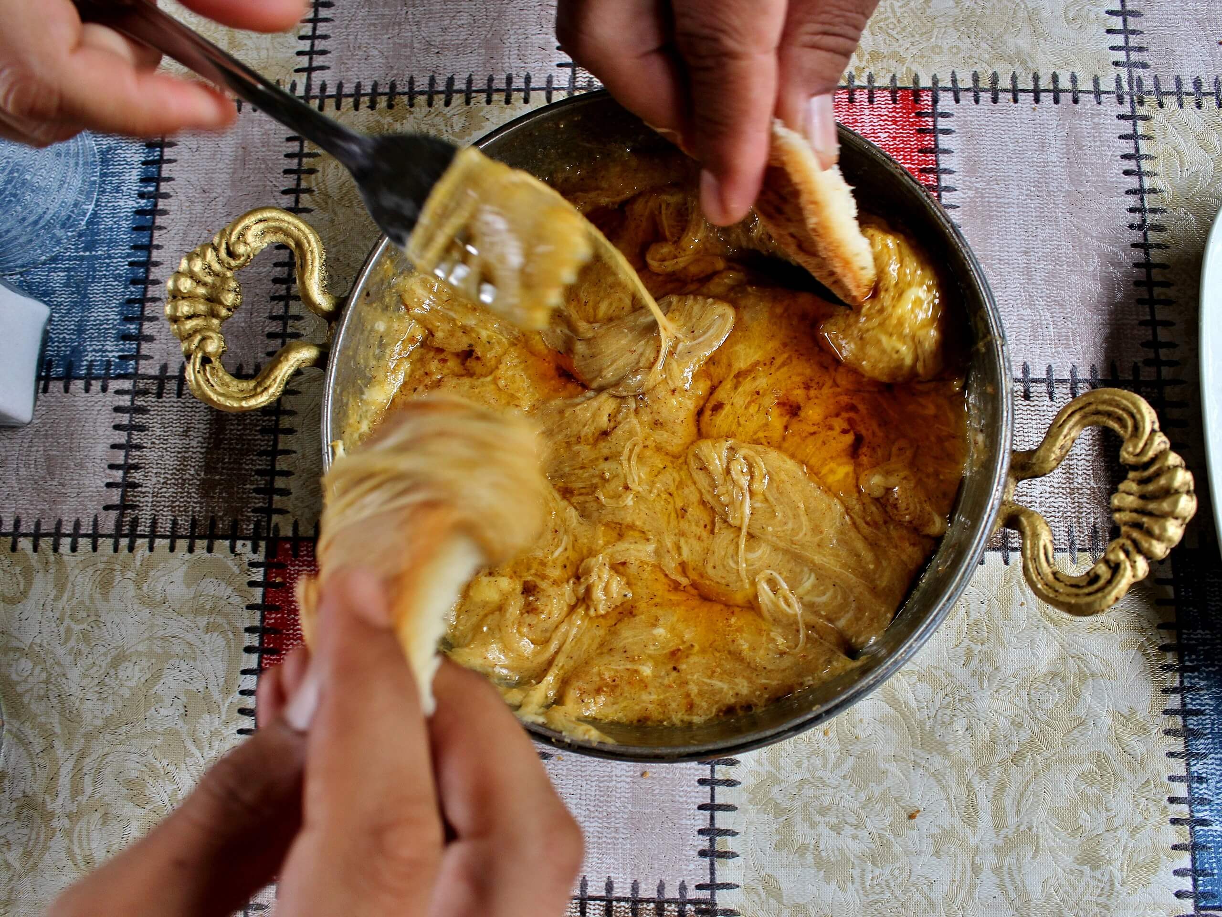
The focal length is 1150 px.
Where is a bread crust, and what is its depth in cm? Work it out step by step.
Pixel: (814, 218)
Opposite edges: (773, 122), (860, 303)
Size in pixels = √((860 − 773)² + (303 − 122)²) = 201 px
Real size ≈ 5.6 cm
Depth = focal length × real size / size in pixels = 1150 × 5.6 / 201 = 32.0 cm
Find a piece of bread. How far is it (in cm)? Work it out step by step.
Pixel: (429, 514)
Opposite edges: (312, 643), (498, 413)
Size in pixels = √((498 − 312)² + (643 − 413)²) = 296 px
Real size ≈ 6.4 cm
Depth = focal length × real size / size in pixels = 1150 × 6.4 / 296 = 24.9 cm
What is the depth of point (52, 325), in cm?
40.8
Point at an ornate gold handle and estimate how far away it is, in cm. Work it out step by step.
Pixel: (1132, 501)
Opposite edges: (1070, 612), (1139, 396)
Size in pixels = √((1139 − 1070)² + (612 − 396)²) = 227 px
Real size ≈ 5.9 cm
Depth = focal length × real size / size in pixels = 1150 × 5.9 / 227 = 29.9 cm
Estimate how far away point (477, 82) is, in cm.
41.5
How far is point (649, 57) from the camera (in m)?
0.31
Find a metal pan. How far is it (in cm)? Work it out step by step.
Pixel: (987, 415)
Opposite edges: (188, 261), (1178, 539)
Size in pixels = √((1178 − 188)² + (539 − 261)²) = 1028 px
Real size ≈ 29.6 cm
Depth = focal length × real size / size in pixels = 1150 × 29.6 / 1028 = 33.1 cm
